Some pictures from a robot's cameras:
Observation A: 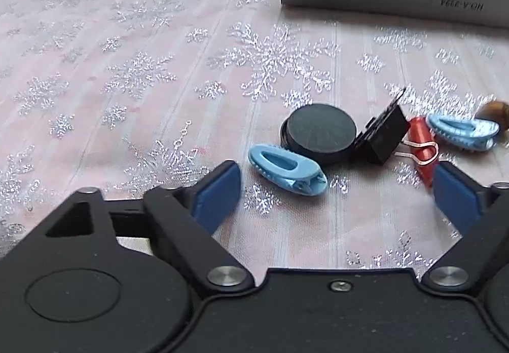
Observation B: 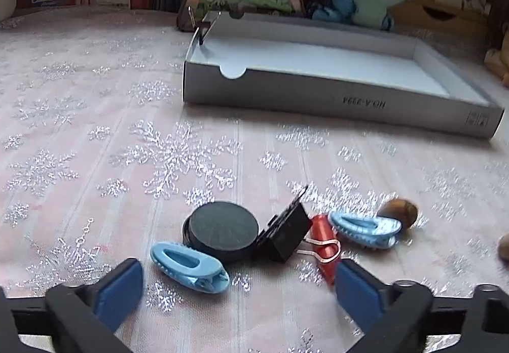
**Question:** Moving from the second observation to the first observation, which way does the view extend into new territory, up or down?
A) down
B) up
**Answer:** A

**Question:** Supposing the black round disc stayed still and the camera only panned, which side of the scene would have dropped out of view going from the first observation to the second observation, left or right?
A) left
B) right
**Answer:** A

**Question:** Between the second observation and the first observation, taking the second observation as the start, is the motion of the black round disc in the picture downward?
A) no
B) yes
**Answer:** A

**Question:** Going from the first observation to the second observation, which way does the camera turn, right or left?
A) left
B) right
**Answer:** B

